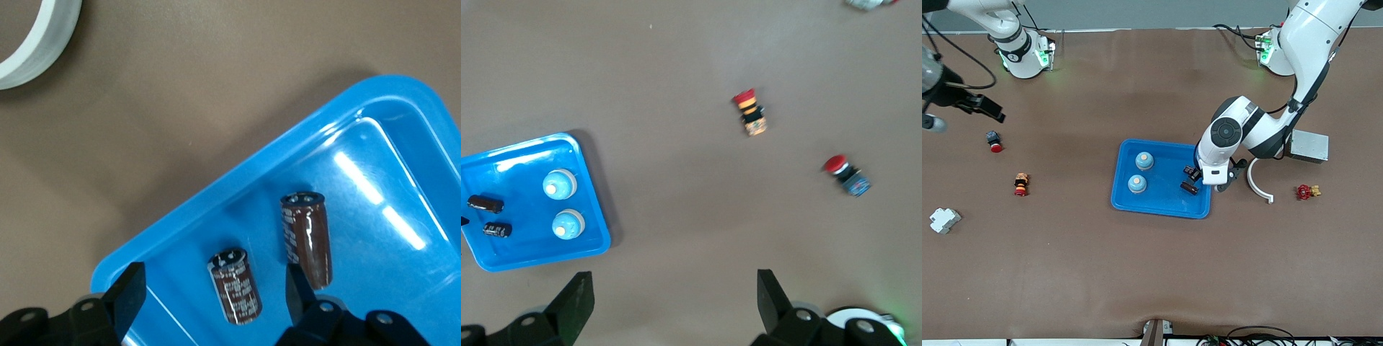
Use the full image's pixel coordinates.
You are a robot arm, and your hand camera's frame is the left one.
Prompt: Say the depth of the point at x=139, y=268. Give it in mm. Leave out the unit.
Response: 146

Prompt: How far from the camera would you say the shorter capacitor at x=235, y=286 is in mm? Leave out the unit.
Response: 190

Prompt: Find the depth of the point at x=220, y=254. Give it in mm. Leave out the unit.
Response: 208

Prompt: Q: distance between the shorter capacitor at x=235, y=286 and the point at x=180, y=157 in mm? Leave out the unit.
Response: 99

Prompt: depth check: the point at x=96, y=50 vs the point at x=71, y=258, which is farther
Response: point at x=71, y=258

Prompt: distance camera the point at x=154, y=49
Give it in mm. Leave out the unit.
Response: 186

